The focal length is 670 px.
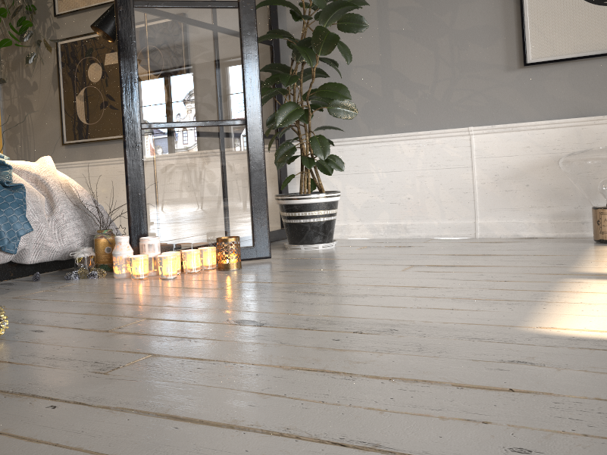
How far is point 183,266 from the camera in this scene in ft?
9.55

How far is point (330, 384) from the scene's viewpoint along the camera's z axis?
130 centimetres

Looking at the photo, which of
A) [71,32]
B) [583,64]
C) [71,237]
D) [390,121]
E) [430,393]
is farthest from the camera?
[71,32]

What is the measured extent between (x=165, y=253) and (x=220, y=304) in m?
0.77

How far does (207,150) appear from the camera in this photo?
3.08m

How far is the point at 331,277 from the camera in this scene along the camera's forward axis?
2.57m

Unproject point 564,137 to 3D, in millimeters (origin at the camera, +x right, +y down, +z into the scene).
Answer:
(1328, -459, 3393)

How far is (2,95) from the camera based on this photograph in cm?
541

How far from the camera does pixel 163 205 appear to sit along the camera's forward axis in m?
3.04

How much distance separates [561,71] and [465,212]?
88cm

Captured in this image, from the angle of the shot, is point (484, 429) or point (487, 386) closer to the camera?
point (484, 429)

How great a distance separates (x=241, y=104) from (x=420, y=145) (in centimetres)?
116

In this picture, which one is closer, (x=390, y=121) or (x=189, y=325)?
(x=189, y=325)

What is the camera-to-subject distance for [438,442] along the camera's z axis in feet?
3.29

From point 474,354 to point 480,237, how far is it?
2.28m

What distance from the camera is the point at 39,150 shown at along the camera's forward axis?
5260 mm

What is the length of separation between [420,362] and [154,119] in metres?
2.00

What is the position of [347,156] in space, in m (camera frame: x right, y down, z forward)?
(0.26, -0.43, 3.98)

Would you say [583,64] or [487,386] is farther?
[583,64]

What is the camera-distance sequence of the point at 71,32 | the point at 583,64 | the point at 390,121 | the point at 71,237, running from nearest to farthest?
the point at 71,237, the point at 583,64, the point at 390,121, the point at 71,32

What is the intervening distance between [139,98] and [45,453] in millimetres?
2170

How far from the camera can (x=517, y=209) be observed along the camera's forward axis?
3.55 meters

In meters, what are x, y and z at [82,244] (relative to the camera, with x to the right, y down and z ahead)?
(-1.04, 0.08, 3.16)
